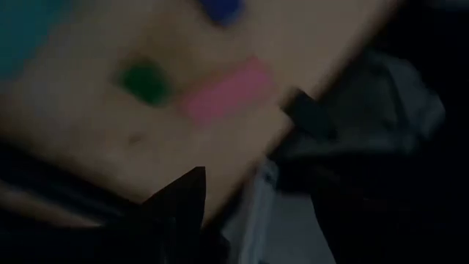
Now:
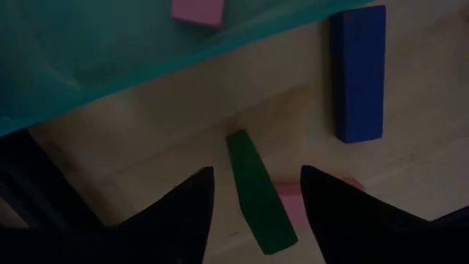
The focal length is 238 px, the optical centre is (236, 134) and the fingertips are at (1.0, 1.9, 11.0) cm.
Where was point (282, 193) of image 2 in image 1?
[199, 91]
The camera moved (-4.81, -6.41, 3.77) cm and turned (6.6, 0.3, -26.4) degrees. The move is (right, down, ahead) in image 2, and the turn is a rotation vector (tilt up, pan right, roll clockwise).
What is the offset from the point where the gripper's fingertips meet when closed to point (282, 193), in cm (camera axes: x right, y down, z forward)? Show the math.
In image 1: (199, 91)
Lens distortion: small
Corrected for the turn = (199, 91) rotated by (-6.6, -0.3, 26.4) degrees = (215, 106)
Disparity in y = 106 - 193 = -87 px
Pixels from centre = 106 - 134 = -28 px
Depth = (focal length * move down - pixels from centre * move ahead) / disparity = (238 * (-6.41) - (-28) * 3.77) / (-87) = (-1525.58 - (-105.56)) / (-87) = -1420.02 / (-87) = 16.3 cm
Right of the camera = (x - centre x) * depth / focal length = (282 - 236) * 16.3 / 238 = 3.2 cm
Down from the camera = (y - centre y) * depth / focal length = (193 - 134) * 16.3 / 238 = 4.0 cm
Offset = (right, down, depth) - fingertips = (3.2, 4.0, 16.3) - (1.0, 1.9, 11.0) = (2.2, 2.1, 5.3) cm
Would the fingertips close on that exact spot? no
